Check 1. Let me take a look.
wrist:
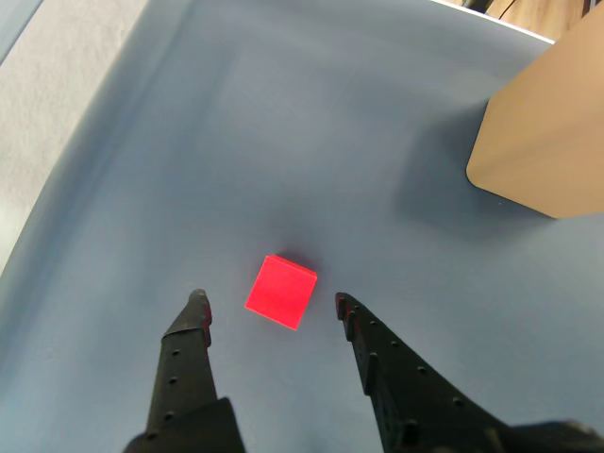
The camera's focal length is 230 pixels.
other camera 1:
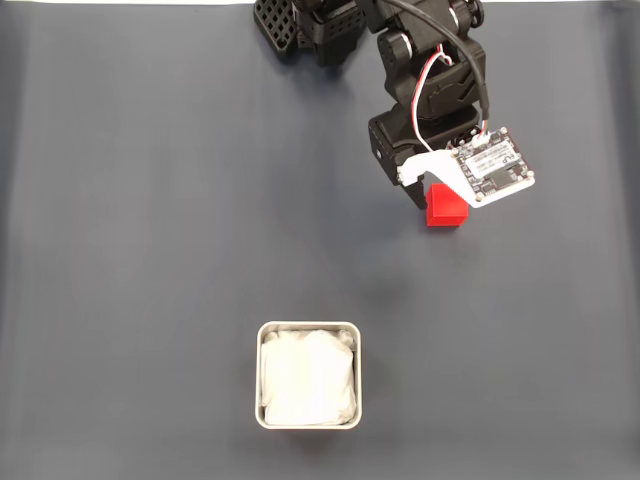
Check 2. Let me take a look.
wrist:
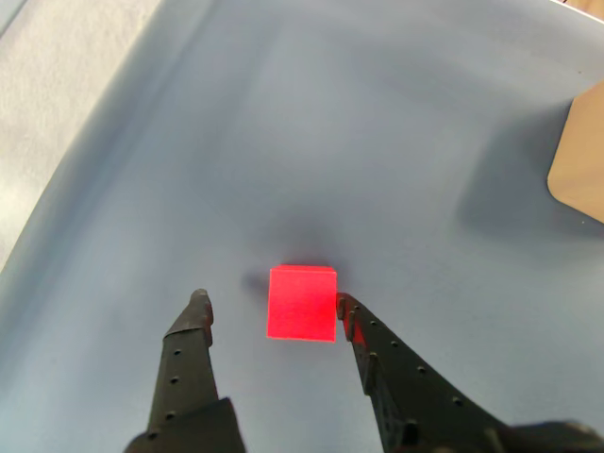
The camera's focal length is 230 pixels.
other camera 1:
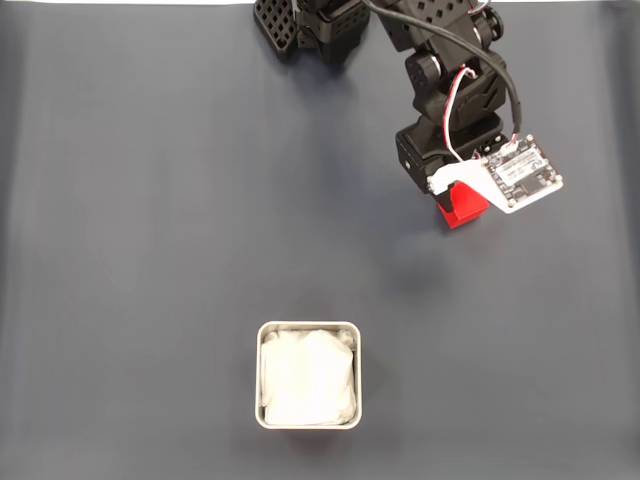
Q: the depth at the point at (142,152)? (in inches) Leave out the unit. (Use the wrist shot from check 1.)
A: 7.8
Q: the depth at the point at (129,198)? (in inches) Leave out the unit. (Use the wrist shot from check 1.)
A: 7.7
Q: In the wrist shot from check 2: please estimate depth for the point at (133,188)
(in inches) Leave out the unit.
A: 6.2
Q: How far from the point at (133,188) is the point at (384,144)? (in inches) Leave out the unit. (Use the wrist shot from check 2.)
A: 6.8
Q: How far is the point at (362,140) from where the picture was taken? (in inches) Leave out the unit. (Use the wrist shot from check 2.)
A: 6.2
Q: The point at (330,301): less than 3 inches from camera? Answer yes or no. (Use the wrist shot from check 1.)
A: no
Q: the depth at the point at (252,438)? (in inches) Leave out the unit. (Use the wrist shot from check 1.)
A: 6.9
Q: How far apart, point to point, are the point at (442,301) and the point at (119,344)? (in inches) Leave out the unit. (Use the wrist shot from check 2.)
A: 8.5
